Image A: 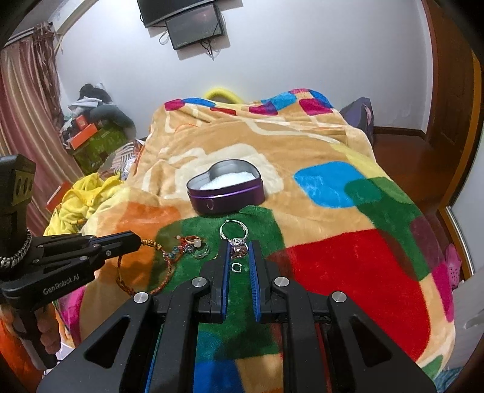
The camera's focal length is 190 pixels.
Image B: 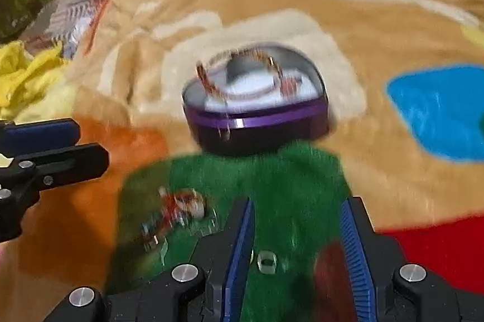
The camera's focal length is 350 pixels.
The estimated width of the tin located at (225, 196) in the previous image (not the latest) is 95 mm.
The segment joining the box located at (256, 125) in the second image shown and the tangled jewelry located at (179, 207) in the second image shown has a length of 73 mm.
